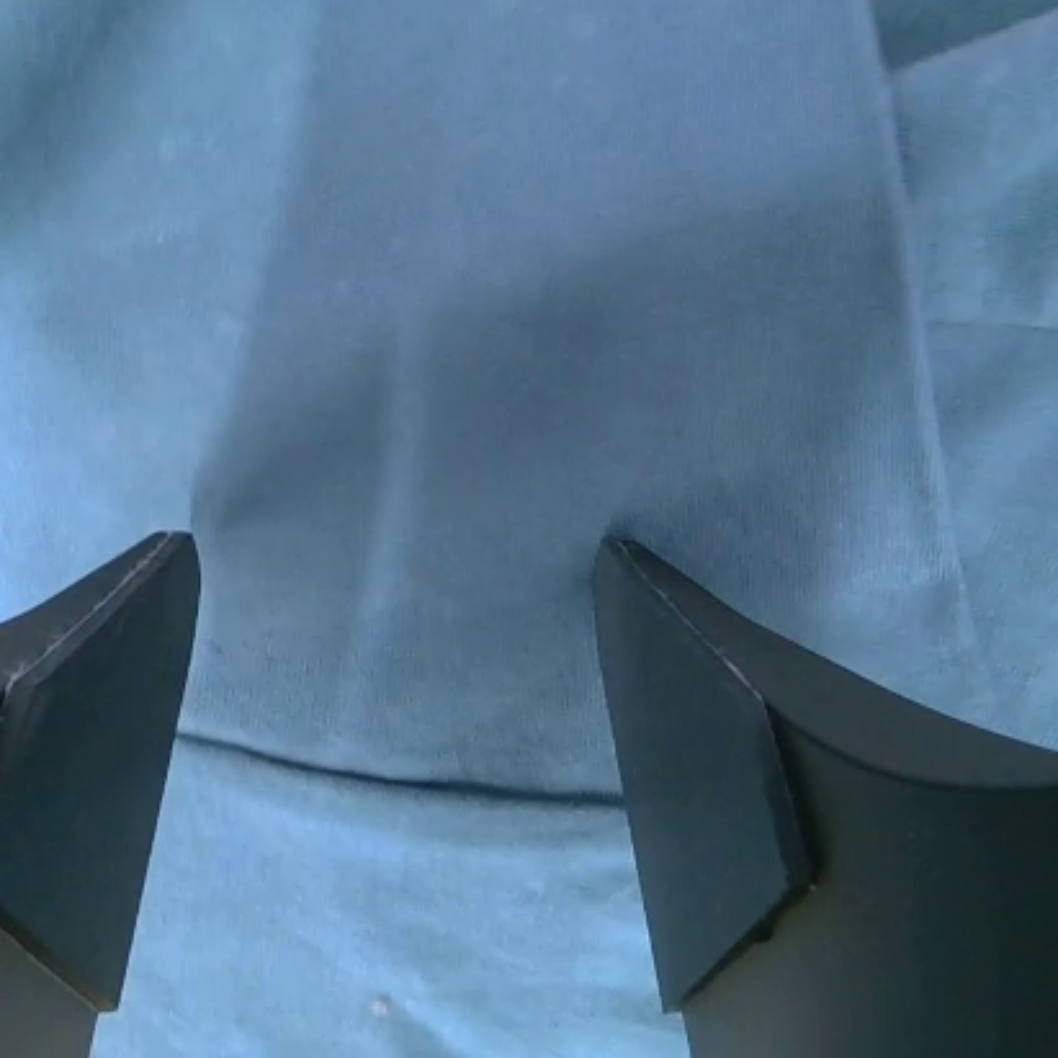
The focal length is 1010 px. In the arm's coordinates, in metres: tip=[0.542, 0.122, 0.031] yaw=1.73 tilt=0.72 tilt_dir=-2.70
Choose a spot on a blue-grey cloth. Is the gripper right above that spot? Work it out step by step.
Blue-grey cloth: pixel (395, 209)
Where the gripper would land: (394, 554)
Error right in the picture ≈ 0.000 m
Error up in the picture ≈ 0.051 m
Picture right, in the arm's axes = (cos(yaw), sin(yaw)) = (cos(1.73), sin(1.73)) = (-0.159, 0.987)
Picture up, in the arm's axes = (-sin(yaw), cos(yaw)) = (-0.987, -0.159)
Move = error right · picture right + error up · picture up = 0.000 · (-0.159, 0.987) + 0.051 · (-0.987, -0.159) = (-0.050, -0.008) m
Goal = tip + move = (0.542, 0.122) + (-0.050, -0.008) = (0.492, 0.114) m
Distance to move = √((-0.050)² + (-0.008)²) = 0.051 m
Lined up (within 0.02 m)? 0.051 ≥ 0.02, so no
